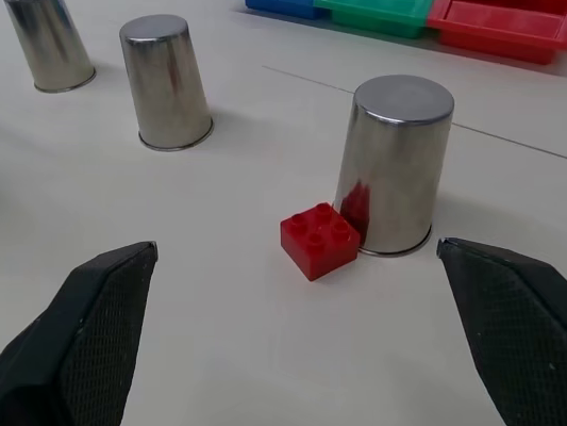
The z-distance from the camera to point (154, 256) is 10.2 centimeters.
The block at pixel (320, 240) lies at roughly 21.6 centimeters from the camera.
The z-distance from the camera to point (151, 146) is 31.5 centimeters.
